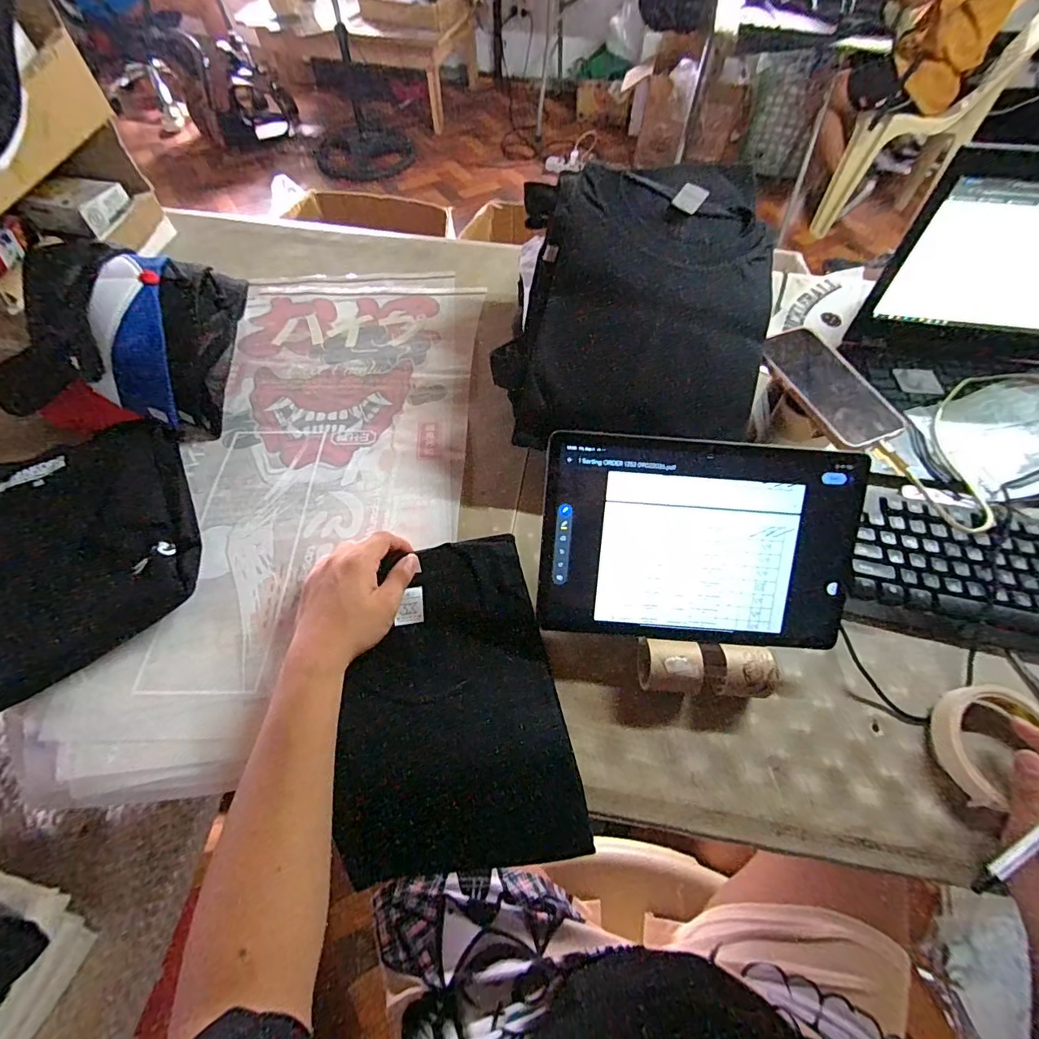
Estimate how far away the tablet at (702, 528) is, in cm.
39.6
